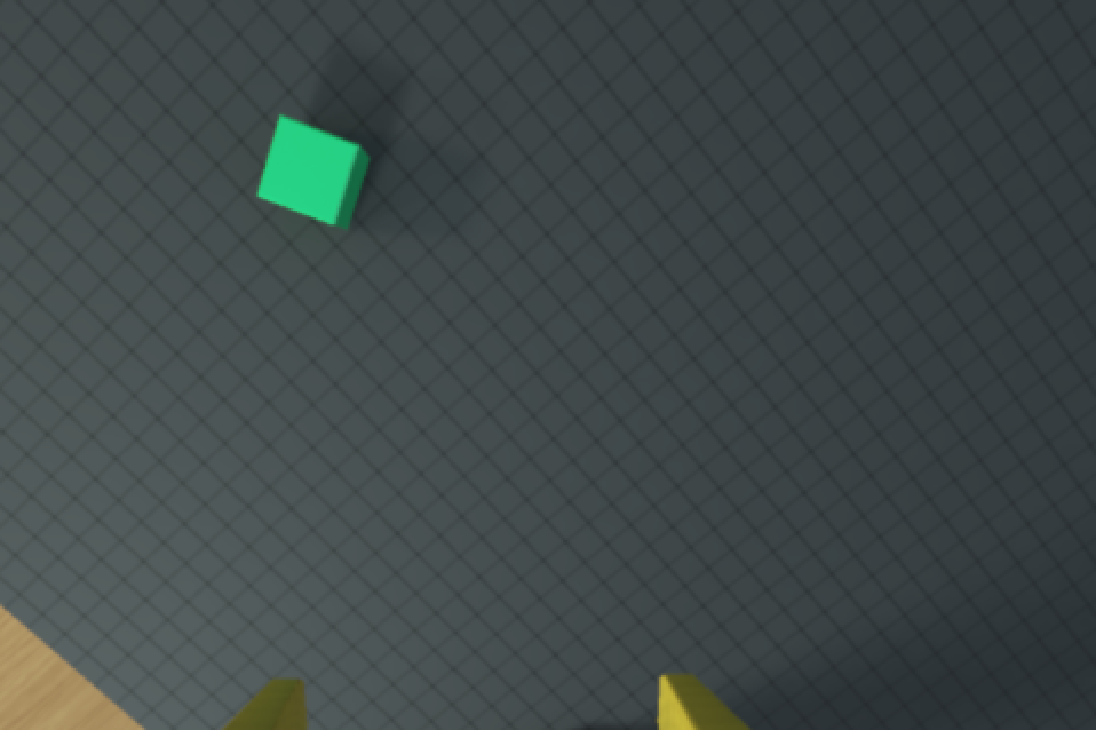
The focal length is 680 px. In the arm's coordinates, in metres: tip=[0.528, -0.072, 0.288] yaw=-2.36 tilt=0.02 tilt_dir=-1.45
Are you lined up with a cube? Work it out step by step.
Cube: pixel (314, 172)
Where the gripper would land: (471, 391)
Offset right in the image: about -0.077 m
Offset up in the image: about 0.120 m
Image right, in the arm's axes = (cos(yaw), sin(yaw)) = (cos(-2.36), sin(-2.36)) = (-0.710, -0.704)
Image up, in the arm's axes = (-sin(yaw), cos(yaw)) = (0.704, -0.710)
Move = offset right * image right + offset up * image up = -0.077 * (-0.710, -0.704) + 0.120 * (0.704, -0.710) = (0.139, -0.031) m
Target = tip + move = (0.528, -0.072) + (0.139, -0.031) = (0.667, -0.103) m
Distance to move = sqrt(0.139^2 + (-0.031)^2) = 0.142 m
Lined up (within 0.02 m)? 0.142 >= 0.02, so no
